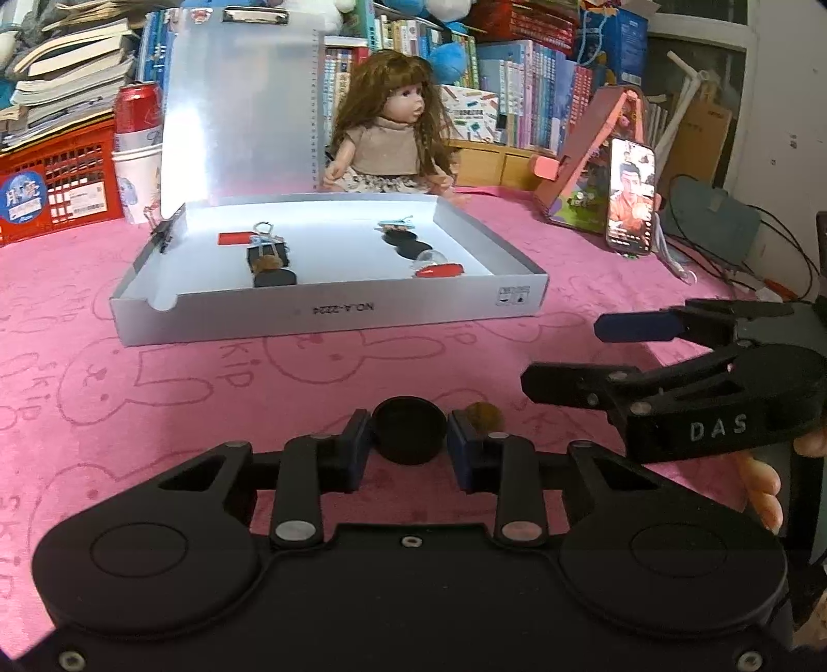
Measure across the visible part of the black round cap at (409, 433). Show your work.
True span ≈ 3.1 cm
Endpoints: (409, 396), (409, 465)
Span in the image = 465 − 396 = 69 px
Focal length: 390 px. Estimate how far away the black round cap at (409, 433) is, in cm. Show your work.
Depth = focal length × true span / span in the image = 390 × 3.1 / 69 = 17.5 cm
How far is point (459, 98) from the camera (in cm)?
57.5
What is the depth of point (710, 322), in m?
0.16
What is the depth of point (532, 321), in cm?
28.8
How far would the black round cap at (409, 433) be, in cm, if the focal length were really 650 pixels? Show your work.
Depth = focal length × true span / span in the image = 650 × 3.1 / 69 = 29.2 cm
